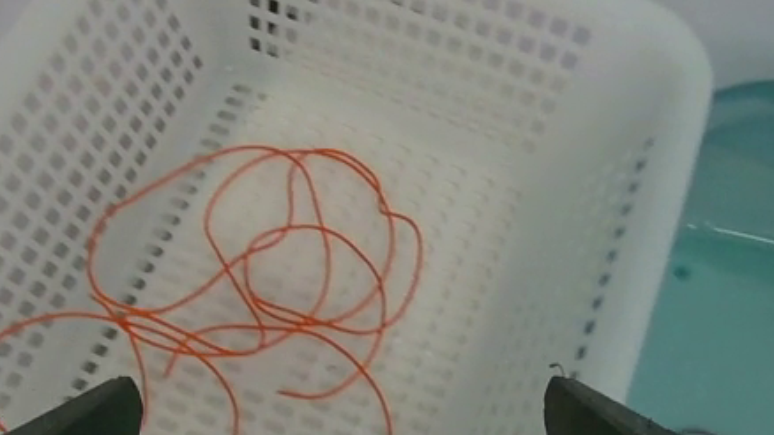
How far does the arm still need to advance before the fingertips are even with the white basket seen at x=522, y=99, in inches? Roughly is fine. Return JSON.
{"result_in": 8}
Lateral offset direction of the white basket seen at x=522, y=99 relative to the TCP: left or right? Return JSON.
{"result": "right"}
